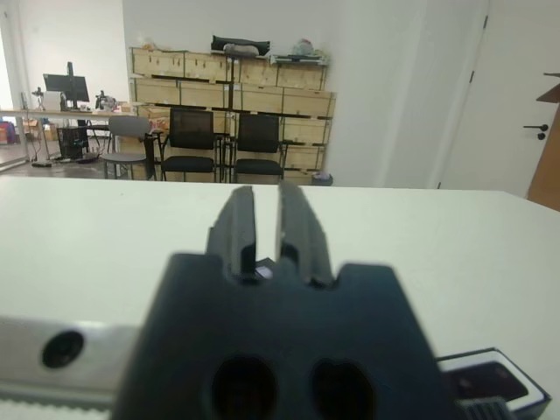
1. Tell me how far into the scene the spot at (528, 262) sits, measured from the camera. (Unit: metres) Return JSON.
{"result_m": 0.38}
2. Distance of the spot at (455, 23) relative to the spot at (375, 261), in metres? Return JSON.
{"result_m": 3.18}
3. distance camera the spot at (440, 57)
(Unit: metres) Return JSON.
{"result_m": 2.47}
